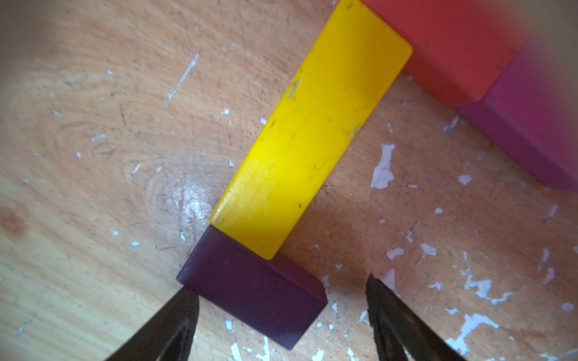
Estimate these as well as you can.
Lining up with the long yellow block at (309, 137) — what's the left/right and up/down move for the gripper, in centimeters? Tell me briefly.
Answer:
I'd say 0.9 centimetres to the right and 6.6 centimetres up.
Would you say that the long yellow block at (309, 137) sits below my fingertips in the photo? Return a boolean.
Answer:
False.
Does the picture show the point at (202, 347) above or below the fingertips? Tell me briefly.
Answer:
In the picture, the point at (202, 347) is below the fingertips.
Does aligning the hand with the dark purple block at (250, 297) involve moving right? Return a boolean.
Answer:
False
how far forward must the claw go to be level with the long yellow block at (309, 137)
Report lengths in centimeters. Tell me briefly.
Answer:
1.2 centimetres.
